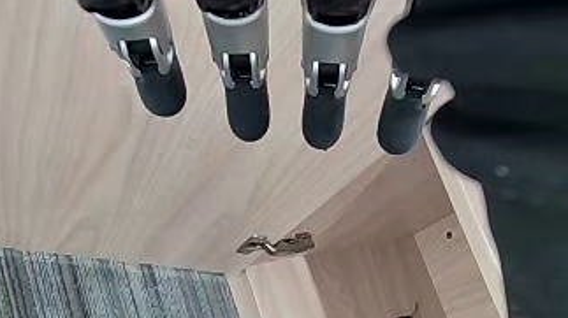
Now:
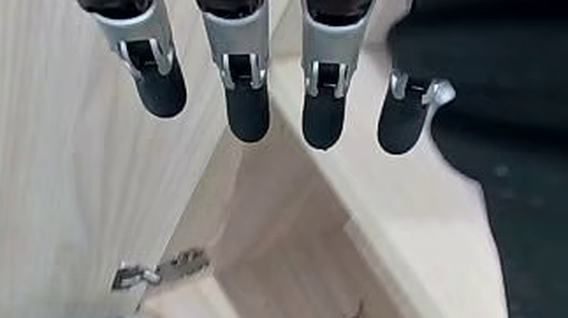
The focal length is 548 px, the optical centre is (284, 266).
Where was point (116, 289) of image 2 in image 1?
[239, 252]
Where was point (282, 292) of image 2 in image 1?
[356, 282]
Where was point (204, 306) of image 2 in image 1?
[293, 279]
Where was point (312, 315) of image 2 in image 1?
[375, 305]
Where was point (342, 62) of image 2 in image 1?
on the gripper
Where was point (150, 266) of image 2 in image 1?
[272, 240]
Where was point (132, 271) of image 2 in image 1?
[257, 241]
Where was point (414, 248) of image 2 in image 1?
hidden
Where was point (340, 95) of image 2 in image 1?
on the gripper
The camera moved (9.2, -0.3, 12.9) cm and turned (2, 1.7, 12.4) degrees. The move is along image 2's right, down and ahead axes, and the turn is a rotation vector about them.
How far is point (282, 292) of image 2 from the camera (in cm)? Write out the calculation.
Match in image 1: (356, 282)
Lens distortion: small
Corrected for the turn = (356, 282) rotated by (-2, -1.7, -12.4) degrees = (344, 287)
Disparity in x = 344 - 282 = 62 px
Pixels from centre = 344 - 284 = 60 px
Depth = (focal length · move right - pixels from centre · move ahead) / disparity = (548 · 9.2 - 60 · 12.9) / 62 = (5041.6 - 774) / 62 = 4267.6 / 62 = 68.8 cm
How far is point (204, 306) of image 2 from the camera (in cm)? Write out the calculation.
Match in image 1: (293, 279)
Lens distortion: small
Corrected for the turn = (293, 279) rotated by (-2, -1.7, -12.4) degrees = (282, 298)
Disparity in x = 282 - 204 = 78 px
Pixels from centre = 282 - 284 = -2 px
Depth = (focal length · move right - pixels from centre · move ahead) / disparity = (548 · 9.2 - (-2) · 12.9) / 78 = (5041.6 - (-25.8)) / 78 = 5067.4 / 78 = 65.0 cm
